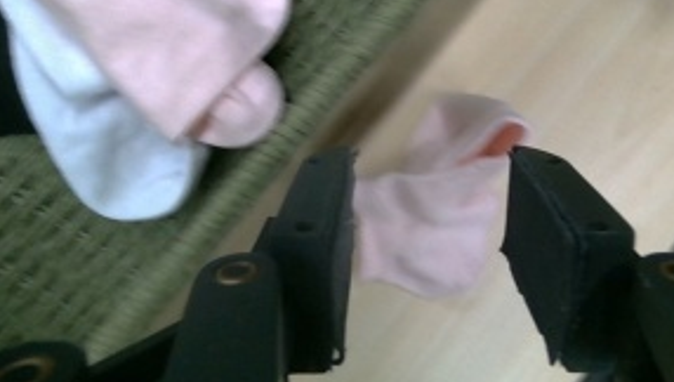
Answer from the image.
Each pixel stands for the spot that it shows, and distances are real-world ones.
Input: How far is the spot at (479, 175) to the spot at (390, 55)? Tell me briefly.
Output: About 3.5 inches.
Input: Estimate the distance between the camera and the spot at (81, 1). Answer in a sentence.
Output: I'd say 7.1 inches.
Input: what depth is the spot at (390, 55) at
Tell me briefly.
Output: Maybe 10.4 inches.
Input: How far away from the viewer does the spot at (573, 324) sit? Tell me briefly.
Output: Depth: 3.0 inches.
Input: Ranking the spot at (201, 229) and the spot at (53, 267) by distance from the camera, which comes out farther? Tell me briefly.
Output: The spot at (53, 267), I'd say.
Input: Which one is less deep in the scene, the spot at (646, 69) or the spot at (479, 175)? Answer in a sentence.
Output: I'd say the spot at (479, 175).
Input: How distant is the spot at (53, 267) from the spot at (573, 324)? Tell me briefly.
Output: 9.0 inches
Input: how far apart the spot at (201, 229) and the spot at (81, 1)
Tell me briefly.
Output: Estimated: 4.0 inches.
